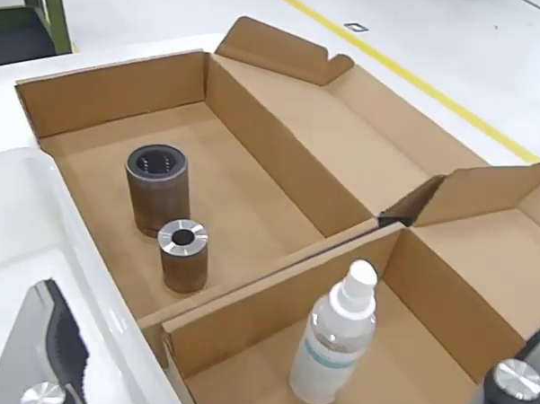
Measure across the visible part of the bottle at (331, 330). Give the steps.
True size ≈ 3.9 cm
Endpoints: (306, 322), (369, 343)
Size in the image = sqrt((369 - 306)^2 + (343 - 322)^2) = 66 px
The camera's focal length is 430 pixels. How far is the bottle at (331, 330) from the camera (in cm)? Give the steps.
Depth = focal length * true size / size in the image = 430 * 3.9 / 66 = 25.4 cm
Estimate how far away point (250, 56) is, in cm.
53.3
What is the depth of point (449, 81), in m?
2.15
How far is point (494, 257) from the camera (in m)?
0.37
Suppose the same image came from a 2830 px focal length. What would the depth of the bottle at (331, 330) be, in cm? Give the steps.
Depth = focal length * true size / size in the image = 2830 * 3.9 / 66 = 167.2 cm
